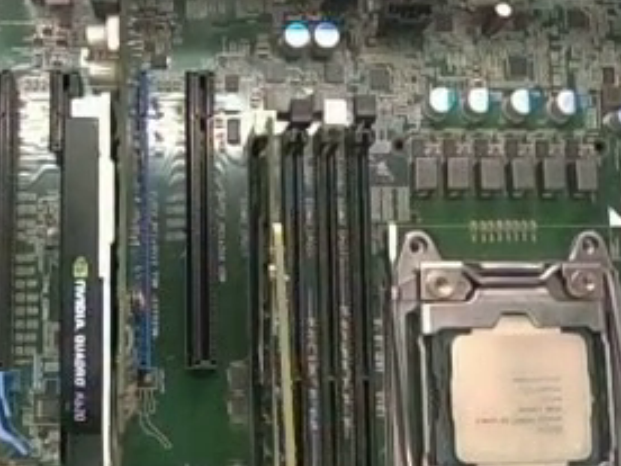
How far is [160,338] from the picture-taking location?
0.266 m

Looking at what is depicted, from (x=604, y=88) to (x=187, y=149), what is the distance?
137mm

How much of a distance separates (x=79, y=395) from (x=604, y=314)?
0.170 metres

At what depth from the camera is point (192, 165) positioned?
271 mm

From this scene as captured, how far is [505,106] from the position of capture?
290 mm

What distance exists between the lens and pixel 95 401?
19.3 cm

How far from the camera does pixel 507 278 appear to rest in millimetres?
281

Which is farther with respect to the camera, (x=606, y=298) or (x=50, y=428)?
(x=606, y=298)

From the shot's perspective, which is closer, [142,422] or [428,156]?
[142,422]

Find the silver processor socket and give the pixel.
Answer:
(516,392)

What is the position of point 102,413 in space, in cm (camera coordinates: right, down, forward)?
(-4.6, 4.0, 19.3)

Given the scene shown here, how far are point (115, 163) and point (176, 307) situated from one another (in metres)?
0.075

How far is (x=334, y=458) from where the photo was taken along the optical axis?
0.871ft

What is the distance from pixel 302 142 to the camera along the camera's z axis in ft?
0.885

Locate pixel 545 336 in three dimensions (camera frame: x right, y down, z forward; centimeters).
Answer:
(7.1, 3.2, 27.7)

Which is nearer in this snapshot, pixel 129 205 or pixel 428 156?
pixel 129 205

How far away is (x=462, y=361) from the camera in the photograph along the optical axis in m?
0.272

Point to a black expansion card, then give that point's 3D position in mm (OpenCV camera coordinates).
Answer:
[88, 291], at (-50, 13, 196)
